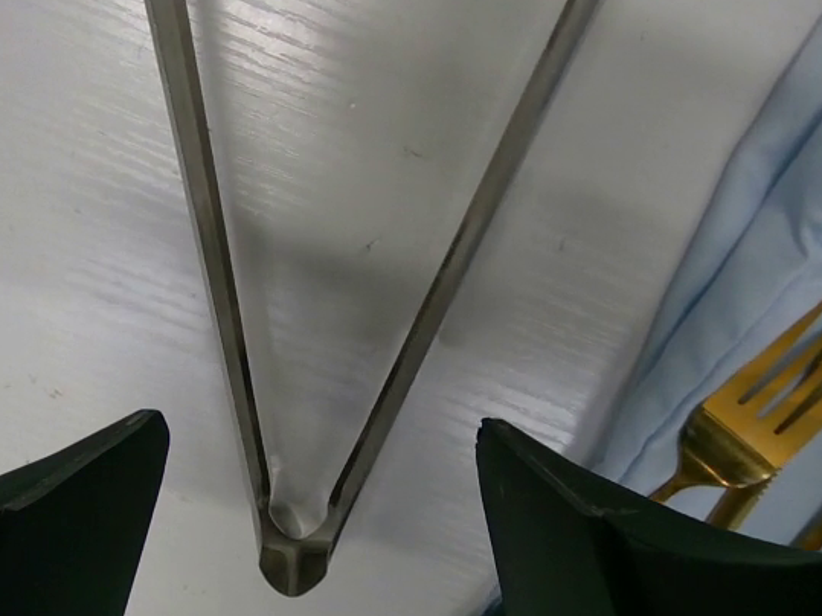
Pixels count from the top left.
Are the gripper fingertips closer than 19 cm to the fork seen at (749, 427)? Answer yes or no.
yes
